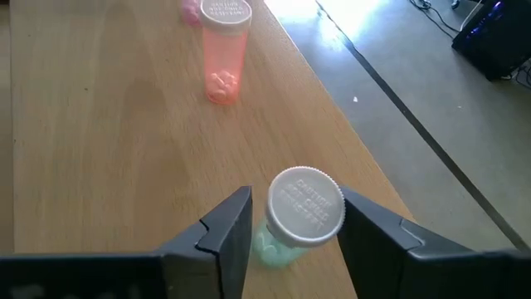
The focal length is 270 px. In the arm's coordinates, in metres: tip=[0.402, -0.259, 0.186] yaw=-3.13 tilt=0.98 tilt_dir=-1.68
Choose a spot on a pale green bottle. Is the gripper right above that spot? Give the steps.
Pale green bottle: pixel (296, 218)
Spot straight below the gripper: (297, 196)
Error right in the picture ≈ -0.006 m
Error up in the picture ≈ -0.018 m
Picture right, in the arm's axes = (cos(yaw), sin(yaw)) = (cos(-3.13), sin(-3.13)) = (-1.000, -0.012)
Picture up, in the arm's axes = (-sin(yaw), cos(yaw)) = (0.012, -1.000)
Move = error right * picture right + error up * picture up = -0.006 * (-1.000, -0.012) + (-0.018) * (0.012, -1.000) = (0.006, 0.018) m
New position = tip + move = (0.402, -0.259) + (0.006, 0.018) = (0.408, -0.241) m
Distance to move = sqrt(0.006^2 + 0.018^2) = 0.019 m
Lined up (within 0.02 m)? 0.019 < 0.02, so yes
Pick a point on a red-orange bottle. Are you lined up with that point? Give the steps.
Red-orange bottle: pixel (224, 51)
Spot straight below the gripper: (297, 196)
Error right in the picture ≈ -0.038 m
Error up in the picture ≈ 0.081 m
Picture right, in the arm's axes = (cos(yaw), sin(yaw)) = (cos(-3.13), sin(-3.13)) = (-1.000, -0.012)
Picture up, in the arm's axes = (-sin(yaw), cos(yaw)) = (0.012, -1.000)
Move = error right * picture right + error up * picture up = -0.038 * (-1.000, -0.012) + 0.081 * (0.012, -1.000) = (0.039, -0.081) m
New position = tip + move = (0.402, -0.259) + (0.039, -0.081) = (0.441, -0.340) m
Distance to move = sqrt(0.039^2 + (-0.081)^2) = 0.090 m
Lined up (within 0.02 m)? 0.090 >= 0.02, so no
